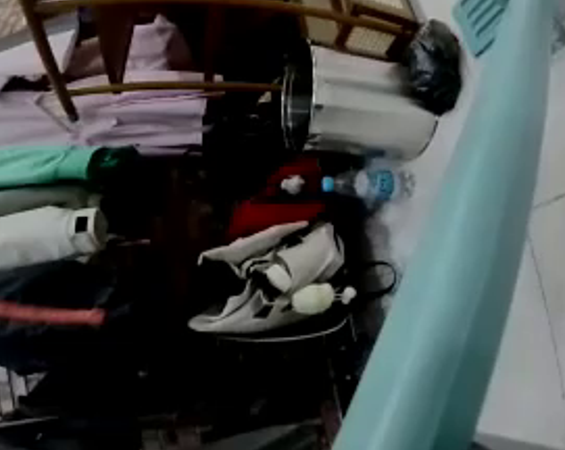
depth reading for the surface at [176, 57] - 902 millimetres
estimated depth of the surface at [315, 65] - 558 millimetres
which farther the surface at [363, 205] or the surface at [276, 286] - the surface at [363, 205]
